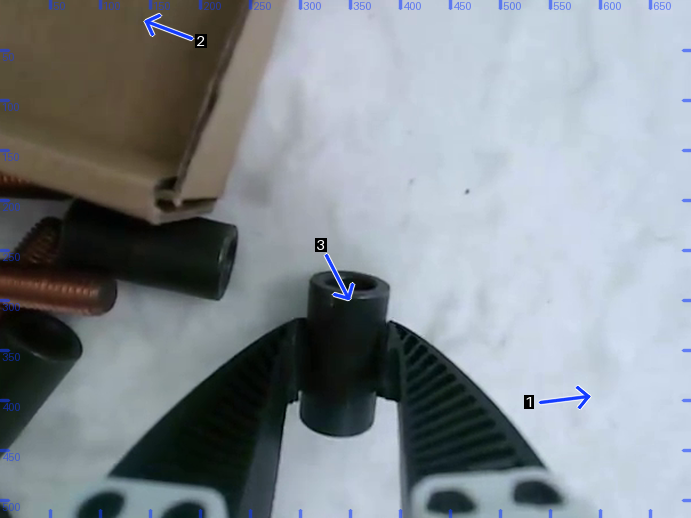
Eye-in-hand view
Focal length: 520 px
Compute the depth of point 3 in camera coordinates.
Depth: 4.4 in.
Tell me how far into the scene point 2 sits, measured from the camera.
4.7 in or so.
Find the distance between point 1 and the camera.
5.5 in.
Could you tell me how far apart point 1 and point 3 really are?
They're about 2.9 in apart.
